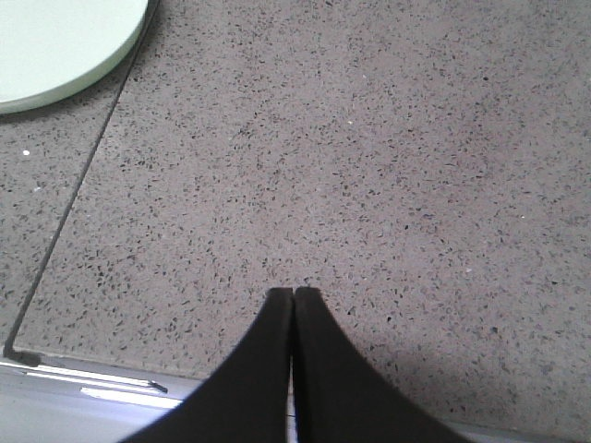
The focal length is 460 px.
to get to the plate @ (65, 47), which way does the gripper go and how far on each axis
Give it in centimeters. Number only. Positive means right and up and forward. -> [-14.9, +6.1, +22.4]
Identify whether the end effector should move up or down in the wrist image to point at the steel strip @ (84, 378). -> down
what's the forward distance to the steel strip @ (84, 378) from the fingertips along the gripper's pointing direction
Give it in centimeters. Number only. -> 7.6
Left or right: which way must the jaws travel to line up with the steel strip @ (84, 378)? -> left
